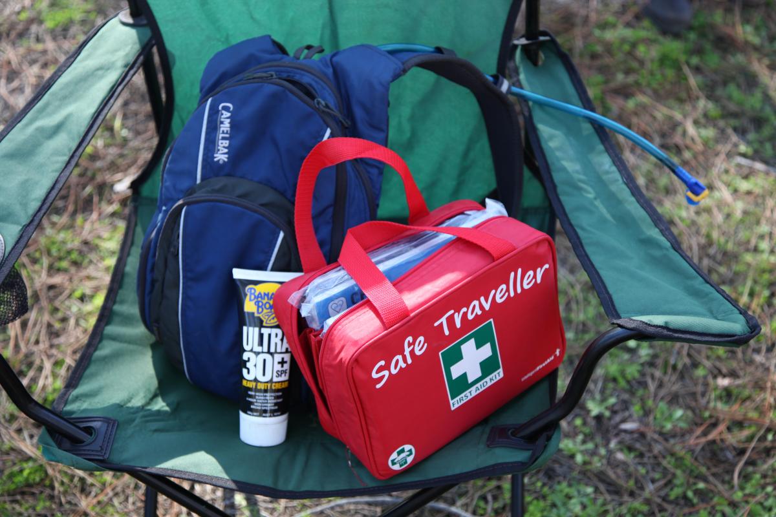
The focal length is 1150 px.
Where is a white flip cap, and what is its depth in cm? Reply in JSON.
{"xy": [263, 430], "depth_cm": 102.7}
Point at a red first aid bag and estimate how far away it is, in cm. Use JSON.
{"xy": [421, 324], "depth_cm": 95.0}
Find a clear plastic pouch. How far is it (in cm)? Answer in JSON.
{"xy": [388, 261], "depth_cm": 100.2}
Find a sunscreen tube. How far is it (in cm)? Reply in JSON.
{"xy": [263, 360], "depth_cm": 101.2}
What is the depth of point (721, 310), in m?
0.953
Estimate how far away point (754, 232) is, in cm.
149.2
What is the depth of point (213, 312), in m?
1.031
